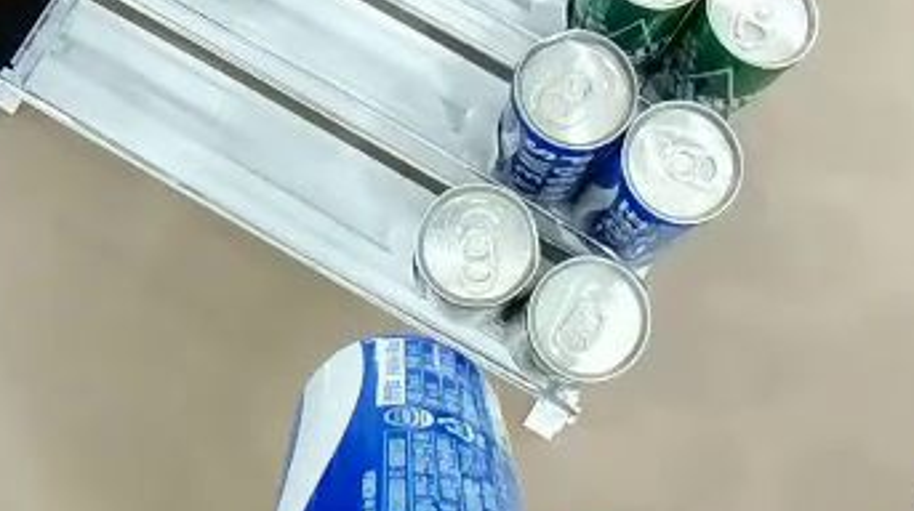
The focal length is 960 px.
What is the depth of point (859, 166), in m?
0.521
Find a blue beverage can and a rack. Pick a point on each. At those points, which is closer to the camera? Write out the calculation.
Blue beverage can: at (675, 174), depth: about 37.8 cm
Rack: at (297, 22), depth: about 52.9 cm
Compare the depths: 37.8 < 52.9
Closer: blue beverage can
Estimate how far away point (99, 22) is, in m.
0.532
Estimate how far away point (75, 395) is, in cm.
51.8
